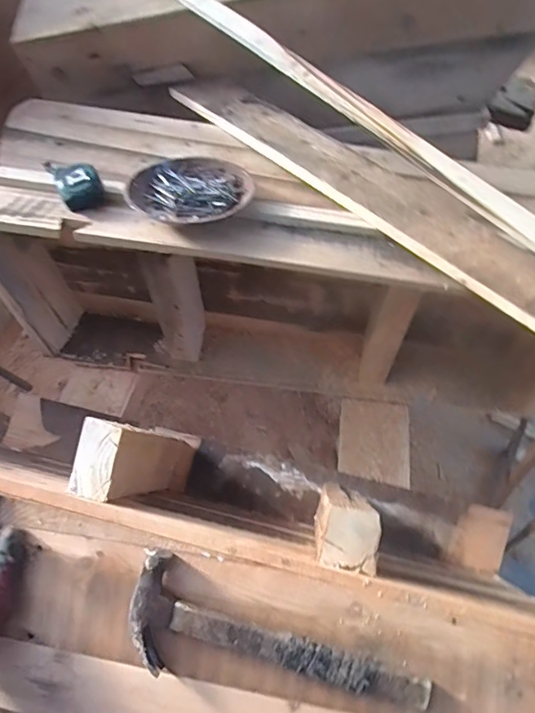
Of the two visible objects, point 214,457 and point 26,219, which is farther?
point 214,457

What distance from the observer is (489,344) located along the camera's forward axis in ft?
2.707

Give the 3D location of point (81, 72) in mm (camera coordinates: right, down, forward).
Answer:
(-370, -564, 954)

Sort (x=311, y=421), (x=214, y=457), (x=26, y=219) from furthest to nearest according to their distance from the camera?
(x=311, y=421) → (x=214, y=457) → (x=26, y=219)

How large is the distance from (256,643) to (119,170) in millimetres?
717

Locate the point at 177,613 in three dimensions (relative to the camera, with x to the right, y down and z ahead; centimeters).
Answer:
(-9.8, 28.0, 52.3)

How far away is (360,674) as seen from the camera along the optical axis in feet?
1.634

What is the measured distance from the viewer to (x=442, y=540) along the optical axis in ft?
2.588

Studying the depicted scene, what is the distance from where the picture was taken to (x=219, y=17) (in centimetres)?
80.7

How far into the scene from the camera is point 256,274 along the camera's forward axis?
0.821 metres

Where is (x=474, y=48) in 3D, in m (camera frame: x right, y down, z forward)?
(0.388, -0.578, 0.903)

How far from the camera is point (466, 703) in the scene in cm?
50.0

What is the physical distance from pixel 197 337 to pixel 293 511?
0.358 meters

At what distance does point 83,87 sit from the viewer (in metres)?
0.978

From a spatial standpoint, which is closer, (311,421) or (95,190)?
(95,190)

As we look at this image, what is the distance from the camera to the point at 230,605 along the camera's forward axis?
1.768ft

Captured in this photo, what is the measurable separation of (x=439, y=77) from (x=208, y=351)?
27.29 inches

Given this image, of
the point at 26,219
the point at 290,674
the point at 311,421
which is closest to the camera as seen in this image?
the point at 290,674

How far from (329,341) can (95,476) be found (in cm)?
50.2

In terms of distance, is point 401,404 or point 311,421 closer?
point 401,404

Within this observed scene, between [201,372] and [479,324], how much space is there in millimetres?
520

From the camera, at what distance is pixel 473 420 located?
137.5 cm

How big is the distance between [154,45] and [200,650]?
101.6 centimetres
